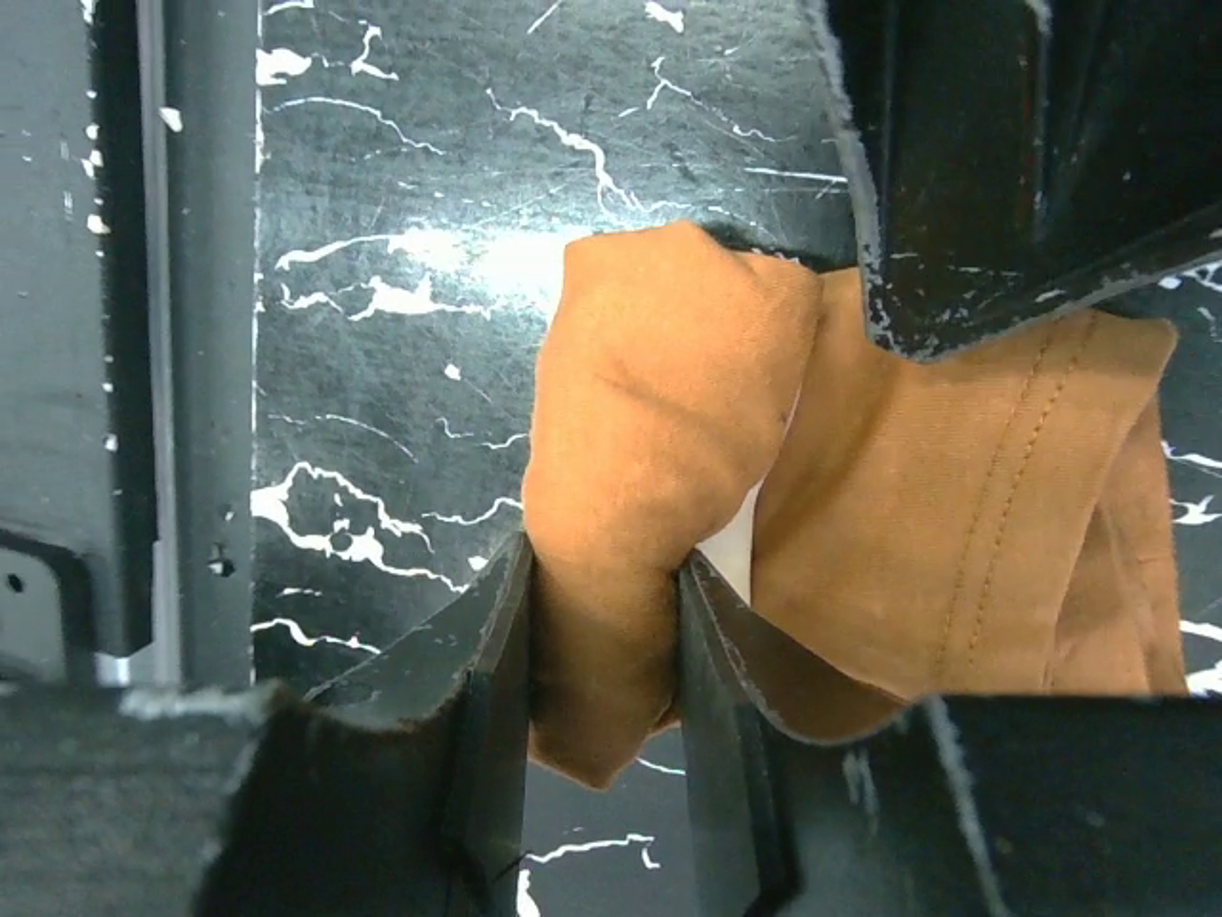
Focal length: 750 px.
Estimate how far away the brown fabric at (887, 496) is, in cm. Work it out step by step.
Real span ≈ 12.0 cm
Edge pixels: (526, 507), (1165, 489)
Span in pixels = √((1165 − 526)² + (507 − 489)²) = 639 px
Distance = focal length × real span ÷ span in pixels = 750 × 12.0 ÷ 639 = 14.1 cm
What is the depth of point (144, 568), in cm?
22.0
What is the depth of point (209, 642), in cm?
23.6
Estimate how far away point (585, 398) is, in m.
0.125
